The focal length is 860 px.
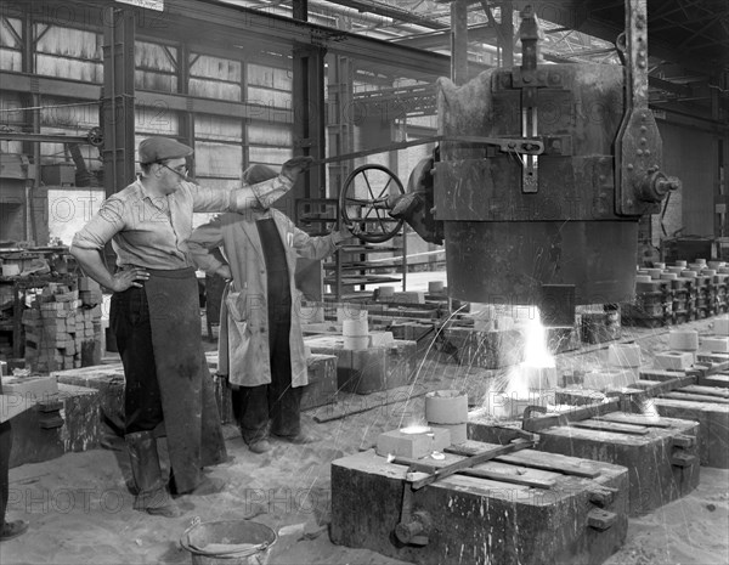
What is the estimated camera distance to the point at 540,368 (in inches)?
180

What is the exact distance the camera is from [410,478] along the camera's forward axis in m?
3.04

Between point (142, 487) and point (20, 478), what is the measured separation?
2.46ft

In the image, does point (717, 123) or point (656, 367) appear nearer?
point (656, 367)

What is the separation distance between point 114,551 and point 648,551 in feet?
6.55

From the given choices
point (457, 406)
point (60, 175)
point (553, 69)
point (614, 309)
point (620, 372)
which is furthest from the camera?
point (60, 175)

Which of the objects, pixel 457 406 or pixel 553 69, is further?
pixel 457 406

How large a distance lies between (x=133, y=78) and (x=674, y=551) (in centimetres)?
698

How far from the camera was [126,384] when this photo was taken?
12.1 feet

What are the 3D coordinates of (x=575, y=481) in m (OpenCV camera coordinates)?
(0.76, 0.72, 3.10)

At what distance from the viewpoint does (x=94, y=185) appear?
56.4ft

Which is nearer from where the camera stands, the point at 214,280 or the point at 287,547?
the point at 287,547

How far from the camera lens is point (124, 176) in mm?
8391

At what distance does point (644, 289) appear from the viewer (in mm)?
9625

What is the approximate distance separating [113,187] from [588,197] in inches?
246

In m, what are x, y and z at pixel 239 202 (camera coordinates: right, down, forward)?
(-0.60, -0.39, 4.16)

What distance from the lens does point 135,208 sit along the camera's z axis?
11.9 ft

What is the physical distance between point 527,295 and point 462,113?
0.71 metres

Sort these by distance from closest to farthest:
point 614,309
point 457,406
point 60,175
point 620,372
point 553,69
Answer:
point 553,69, point 457,406, point 620,372, point 614,309, point 60,175

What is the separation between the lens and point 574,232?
3.06m

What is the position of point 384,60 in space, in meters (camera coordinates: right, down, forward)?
(0.25, -2.73, 10.50)

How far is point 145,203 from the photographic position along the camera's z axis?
3668 millimetres

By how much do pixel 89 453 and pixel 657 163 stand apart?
3101 mm
